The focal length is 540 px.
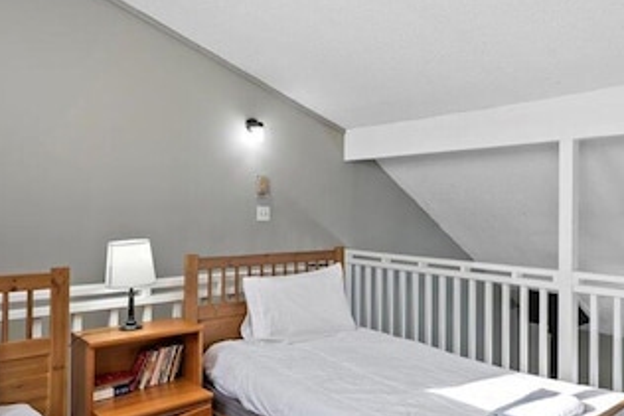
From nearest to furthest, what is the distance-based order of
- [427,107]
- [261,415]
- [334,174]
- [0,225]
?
[261,415] < [0,225] < [427,107] < [334,174]

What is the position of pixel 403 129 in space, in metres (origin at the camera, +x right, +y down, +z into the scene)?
(0.73, -0.61, 4.24)

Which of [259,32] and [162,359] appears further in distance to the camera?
[259,32]

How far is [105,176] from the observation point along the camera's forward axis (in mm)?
3550

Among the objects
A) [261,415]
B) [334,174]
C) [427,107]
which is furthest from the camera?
[334,174]

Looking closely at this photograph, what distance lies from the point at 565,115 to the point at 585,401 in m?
1.76

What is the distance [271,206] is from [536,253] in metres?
2.39

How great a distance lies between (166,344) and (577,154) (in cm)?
268

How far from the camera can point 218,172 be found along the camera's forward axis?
4.00m

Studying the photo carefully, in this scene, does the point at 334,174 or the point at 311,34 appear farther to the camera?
the point at 334,174

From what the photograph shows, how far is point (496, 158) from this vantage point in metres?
4.06

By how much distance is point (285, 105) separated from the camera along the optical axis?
4363mm

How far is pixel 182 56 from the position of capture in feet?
12.7

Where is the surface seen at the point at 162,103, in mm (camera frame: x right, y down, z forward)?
(-979, -689, 3782)

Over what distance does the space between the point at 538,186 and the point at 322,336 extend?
204cm

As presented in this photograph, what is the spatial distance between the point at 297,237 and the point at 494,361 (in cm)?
194

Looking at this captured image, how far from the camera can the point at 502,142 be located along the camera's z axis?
354cm

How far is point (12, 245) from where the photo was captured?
3.25 m

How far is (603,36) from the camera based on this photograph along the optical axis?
260 cm

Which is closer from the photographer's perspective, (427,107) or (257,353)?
(257,353)

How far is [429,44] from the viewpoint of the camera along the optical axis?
10.3 feet

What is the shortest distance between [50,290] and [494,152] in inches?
120

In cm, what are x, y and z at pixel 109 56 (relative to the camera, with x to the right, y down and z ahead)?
(-125, -94, 360)
